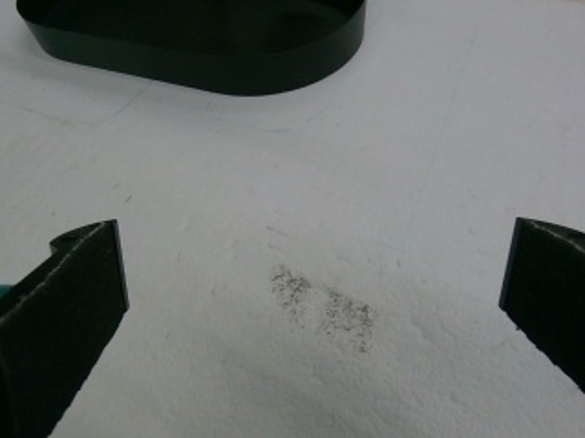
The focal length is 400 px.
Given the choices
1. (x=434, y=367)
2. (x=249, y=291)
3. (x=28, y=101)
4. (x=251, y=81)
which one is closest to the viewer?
(x=434, y=367)

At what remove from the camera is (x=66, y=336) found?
0.223 ft

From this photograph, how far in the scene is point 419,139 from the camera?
233 mm

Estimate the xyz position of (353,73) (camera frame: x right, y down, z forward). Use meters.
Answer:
(0.041, -0.099, 0.272)

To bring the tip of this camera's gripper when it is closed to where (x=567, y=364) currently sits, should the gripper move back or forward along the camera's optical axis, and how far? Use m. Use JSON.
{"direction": "back", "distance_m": 0.034}

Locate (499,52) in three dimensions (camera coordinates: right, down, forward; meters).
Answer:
(0.139, -0.113, 0.274)

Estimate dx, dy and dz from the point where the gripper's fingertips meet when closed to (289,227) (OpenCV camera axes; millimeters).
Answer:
(-4, -2, 91)

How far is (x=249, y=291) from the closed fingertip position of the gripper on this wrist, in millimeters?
80

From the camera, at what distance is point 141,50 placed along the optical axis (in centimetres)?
26.7

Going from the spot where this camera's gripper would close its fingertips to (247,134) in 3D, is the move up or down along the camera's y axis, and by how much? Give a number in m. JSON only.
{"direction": "up", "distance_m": 0.059}

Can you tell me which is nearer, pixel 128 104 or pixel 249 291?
pixel 249 291

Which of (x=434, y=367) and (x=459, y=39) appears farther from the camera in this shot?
(x=459, y=39)

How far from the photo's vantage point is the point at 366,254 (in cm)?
19.2

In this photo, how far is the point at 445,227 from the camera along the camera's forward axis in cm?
19.8

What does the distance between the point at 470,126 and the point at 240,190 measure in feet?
0.46

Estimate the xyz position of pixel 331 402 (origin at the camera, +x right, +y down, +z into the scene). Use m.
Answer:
(0.015, 0.071, 0.155)

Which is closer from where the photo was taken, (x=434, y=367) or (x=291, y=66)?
(x=434, y=367)

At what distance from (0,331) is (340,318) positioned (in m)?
0.14

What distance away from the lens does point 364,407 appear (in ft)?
0.50

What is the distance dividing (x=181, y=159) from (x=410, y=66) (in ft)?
0.54

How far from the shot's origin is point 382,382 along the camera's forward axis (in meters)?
0.16

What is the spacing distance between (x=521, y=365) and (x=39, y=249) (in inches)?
9.11

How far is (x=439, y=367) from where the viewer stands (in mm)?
160

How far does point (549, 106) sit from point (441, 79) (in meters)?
0.06

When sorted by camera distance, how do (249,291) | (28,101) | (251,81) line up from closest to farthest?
(249,291) < (251,81) < (28,101)

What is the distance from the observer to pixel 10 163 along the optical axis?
24.1 centimetres

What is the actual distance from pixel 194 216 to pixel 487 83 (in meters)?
0.20
